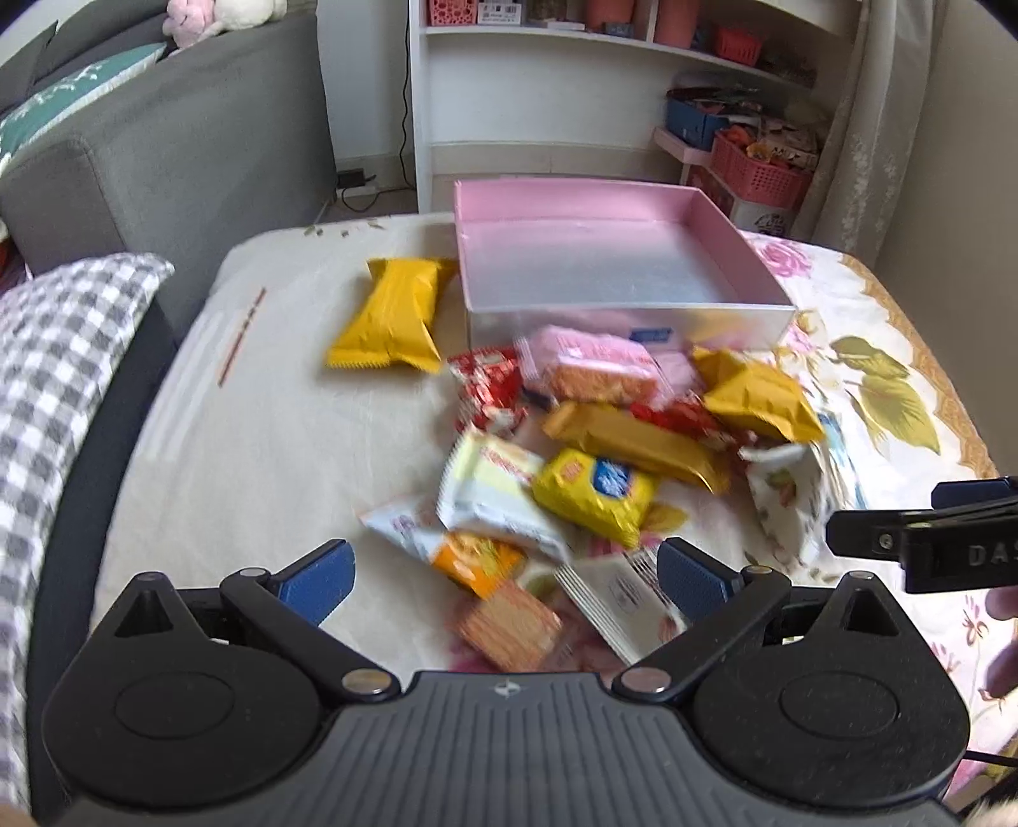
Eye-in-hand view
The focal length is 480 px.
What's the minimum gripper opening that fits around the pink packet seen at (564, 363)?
approx. 4.3 centimeters

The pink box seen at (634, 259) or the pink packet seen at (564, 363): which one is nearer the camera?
the pink packet

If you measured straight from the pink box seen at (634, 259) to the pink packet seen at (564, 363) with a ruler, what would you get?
approx. 19.6 centimeters

